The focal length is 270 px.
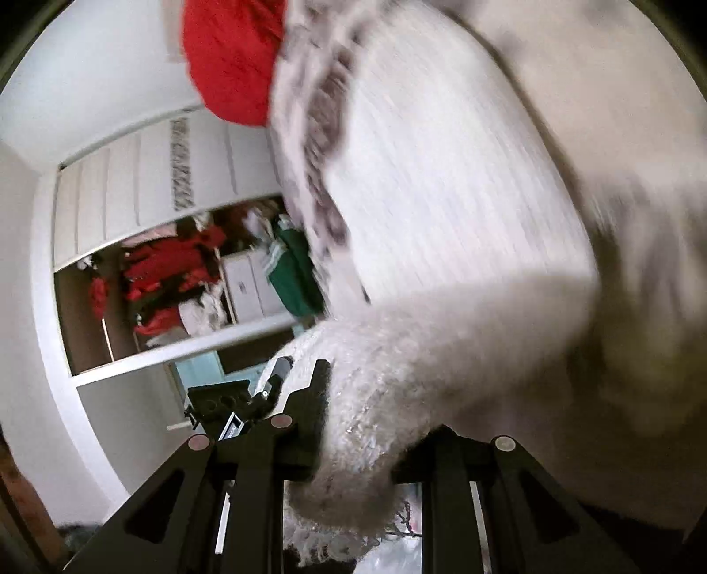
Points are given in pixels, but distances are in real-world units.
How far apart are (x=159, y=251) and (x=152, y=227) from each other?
0.555ft

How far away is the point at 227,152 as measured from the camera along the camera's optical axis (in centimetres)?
148.5

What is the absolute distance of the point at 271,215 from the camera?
5.409 feet

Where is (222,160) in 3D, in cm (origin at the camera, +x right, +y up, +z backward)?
(-82.3, 92.0, -147.5)

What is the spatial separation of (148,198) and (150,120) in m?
0.731

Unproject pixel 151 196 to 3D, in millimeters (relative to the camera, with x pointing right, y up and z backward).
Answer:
(-1261, 674, -1316)

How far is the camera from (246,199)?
1537mm

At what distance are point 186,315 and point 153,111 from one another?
1589 millimetres

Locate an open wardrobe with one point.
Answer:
(176, 274)

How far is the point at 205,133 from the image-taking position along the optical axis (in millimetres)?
1434

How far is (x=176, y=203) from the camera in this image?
54.17 inches

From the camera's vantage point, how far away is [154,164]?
1.317m

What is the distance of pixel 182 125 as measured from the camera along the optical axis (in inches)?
54.26

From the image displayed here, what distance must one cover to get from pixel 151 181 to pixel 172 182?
0.564ft

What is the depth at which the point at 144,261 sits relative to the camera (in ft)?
4.635
